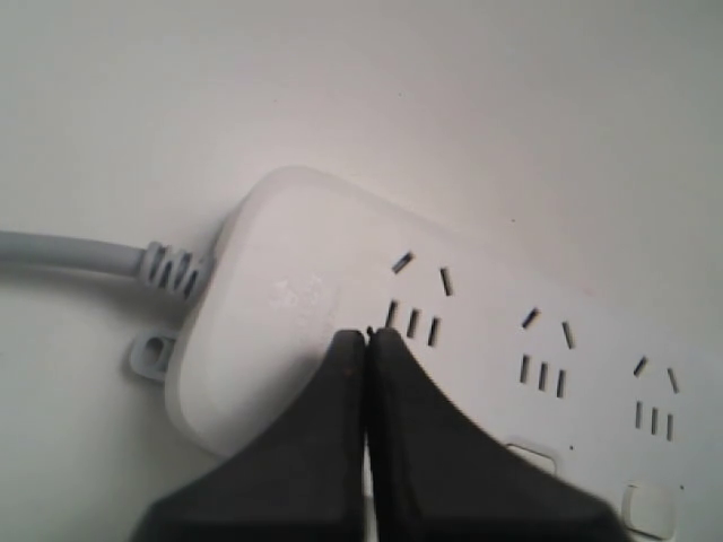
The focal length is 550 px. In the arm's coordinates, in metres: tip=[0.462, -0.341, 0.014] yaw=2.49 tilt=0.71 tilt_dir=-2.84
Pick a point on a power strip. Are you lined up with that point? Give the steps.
Power strip: pixel (611, 405)
Where the gripper would land if lowered straight down: (295, 385)
Offset right in the picture ≈ 0.085 m
Offset up in the picture ≈ -0.006 m
Picture right, in the arm's axes = (cos(yaw), sin(yaw)) = (cos(2.49), sin(2.49)) = (-0.795, 0.606)
Picture up, in the arm's axes = (-sin(yaw), cos(yaw)) = (-0.606, -0.795)
Move = offset right × picture right + offset up × picture up = 0.085 × (-0.795, 0.606) + (-0.006) × (-0.606, -0.795) = (-0.064, 0.056) m
Goal = tip + move = (0.462, -0.341) + (-0.064, 0.056) = (0.398, -0.285) m
Length of the move = √((-0.064)² + 0.056²) = 0.085 m
Lined up (within 0.02 m)? 0.085 ≥ 0.02, so no
